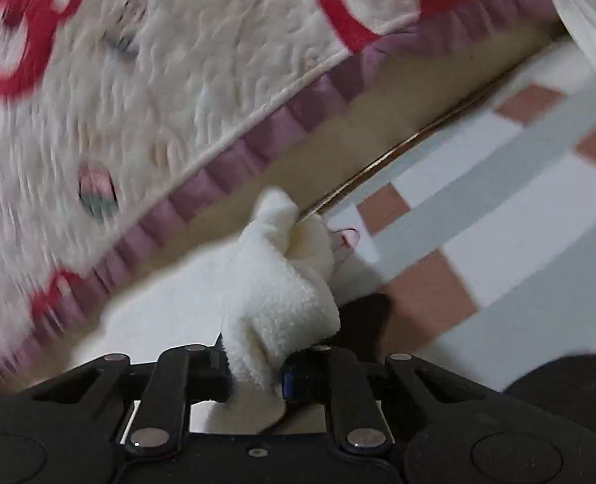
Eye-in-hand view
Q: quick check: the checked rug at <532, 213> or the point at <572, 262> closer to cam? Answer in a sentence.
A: The point at <572, 262> is closest.
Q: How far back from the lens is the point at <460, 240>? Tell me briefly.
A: 9.9 inches.
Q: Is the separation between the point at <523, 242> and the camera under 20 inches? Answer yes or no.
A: Yes.
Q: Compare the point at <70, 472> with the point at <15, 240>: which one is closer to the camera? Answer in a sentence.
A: I'd say the point at <70, 472>.
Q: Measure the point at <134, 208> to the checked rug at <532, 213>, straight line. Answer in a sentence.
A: I get 16.8 inches.
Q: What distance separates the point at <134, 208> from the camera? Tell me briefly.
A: Roughly 17.0 inches from the viewpoint.
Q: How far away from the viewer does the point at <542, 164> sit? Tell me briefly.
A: Looks like 9.5 inches.
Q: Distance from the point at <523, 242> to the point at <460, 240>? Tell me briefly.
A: Roughly 2.0 inches.
